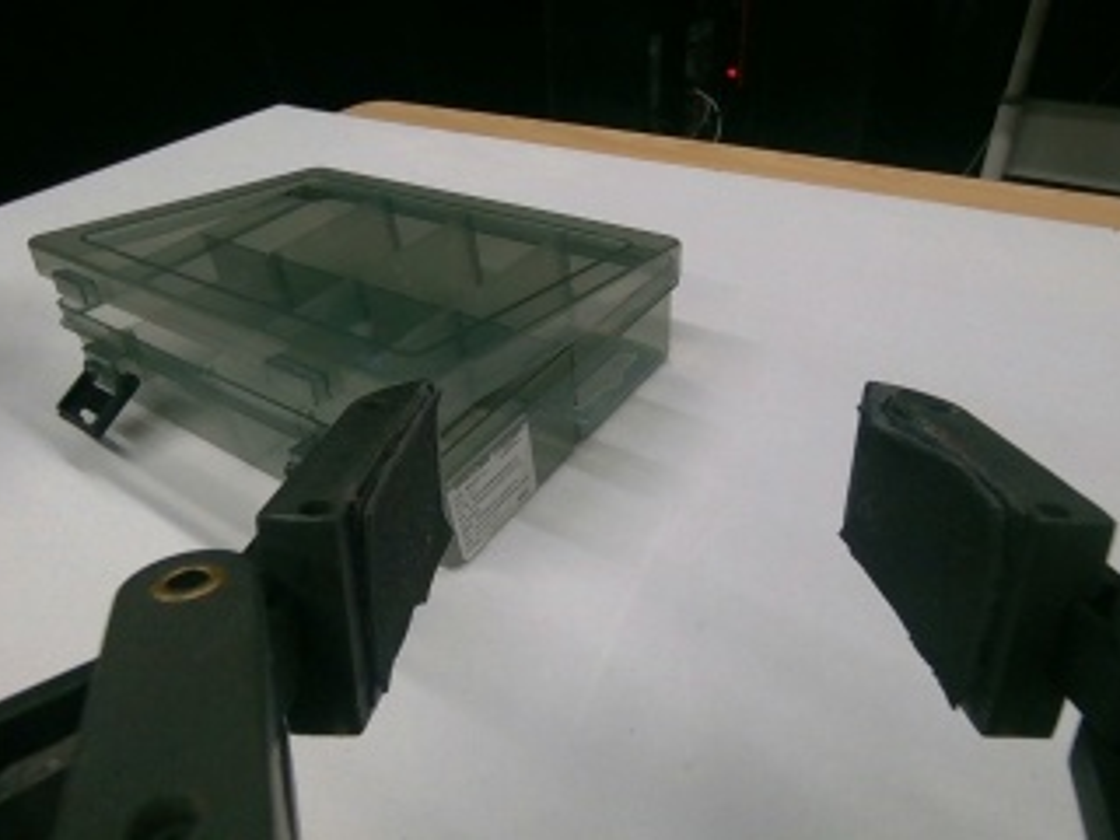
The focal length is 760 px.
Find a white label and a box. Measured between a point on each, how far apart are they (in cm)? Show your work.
White label: at (491, 491), depth ≈ 21.7 cm
Box: at (295, 288), depth ≈ 29.8 cm
Difference across the image ≈ 11.3 cm
Depth difference = 29.8 − 21.7 = 8.1 cm
Total distance = √(difference across the image² + depth difference²) = √(11.3² + 8.1²) = 13.9 cm
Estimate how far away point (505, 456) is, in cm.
21.6
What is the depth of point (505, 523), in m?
0.230
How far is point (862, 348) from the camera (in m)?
0.292
